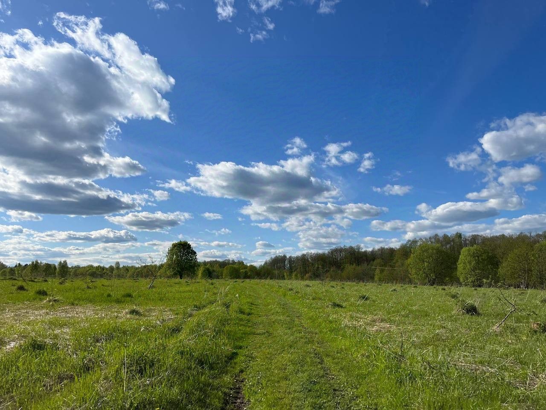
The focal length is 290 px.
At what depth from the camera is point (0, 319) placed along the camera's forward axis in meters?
13.9

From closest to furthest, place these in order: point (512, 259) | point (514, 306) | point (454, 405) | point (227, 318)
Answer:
point (454, 405) < point (514, 306) < point (227, 318) < point (512, 259)

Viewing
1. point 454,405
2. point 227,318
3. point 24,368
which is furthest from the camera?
point 227,318

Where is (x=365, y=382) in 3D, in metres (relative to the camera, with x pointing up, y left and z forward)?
(-4.67, -2.43, 7.64)

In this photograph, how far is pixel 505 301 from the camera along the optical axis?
20.6 metres

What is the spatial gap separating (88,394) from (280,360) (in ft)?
18.3

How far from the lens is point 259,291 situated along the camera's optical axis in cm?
3922

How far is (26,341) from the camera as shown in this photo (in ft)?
28.6

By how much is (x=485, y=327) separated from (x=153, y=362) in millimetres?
13219

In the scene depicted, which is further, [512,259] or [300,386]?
[512,259]

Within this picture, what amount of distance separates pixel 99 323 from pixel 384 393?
1126 cm

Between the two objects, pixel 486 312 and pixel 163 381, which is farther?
pixel 486 312

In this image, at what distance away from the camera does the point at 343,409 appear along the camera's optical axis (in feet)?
20.9

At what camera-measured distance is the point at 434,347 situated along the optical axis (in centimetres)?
962

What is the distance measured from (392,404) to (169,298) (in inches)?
858

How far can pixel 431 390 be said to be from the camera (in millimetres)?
6543

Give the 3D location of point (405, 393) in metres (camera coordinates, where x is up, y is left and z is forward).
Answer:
(-4.31, -3.05, 6.67)

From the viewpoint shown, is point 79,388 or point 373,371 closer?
point 79,388

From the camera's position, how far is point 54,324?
40.4ft

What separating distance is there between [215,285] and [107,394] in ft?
131

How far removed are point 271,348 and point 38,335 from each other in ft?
26.3

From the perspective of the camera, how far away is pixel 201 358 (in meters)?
9.05

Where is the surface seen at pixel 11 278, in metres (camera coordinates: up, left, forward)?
(-11.18, 39.94, 44.47)
